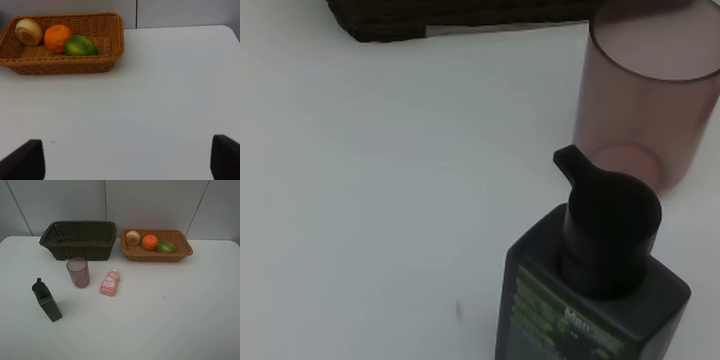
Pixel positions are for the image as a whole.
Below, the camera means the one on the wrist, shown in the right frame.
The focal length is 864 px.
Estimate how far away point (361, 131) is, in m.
0.524
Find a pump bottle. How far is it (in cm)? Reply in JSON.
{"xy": [594, 328], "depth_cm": 32.1}
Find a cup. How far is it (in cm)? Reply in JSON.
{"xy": [658, 86], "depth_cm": 40.7}
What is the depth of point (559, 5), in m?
0.561
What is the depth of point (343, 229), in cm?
47.7
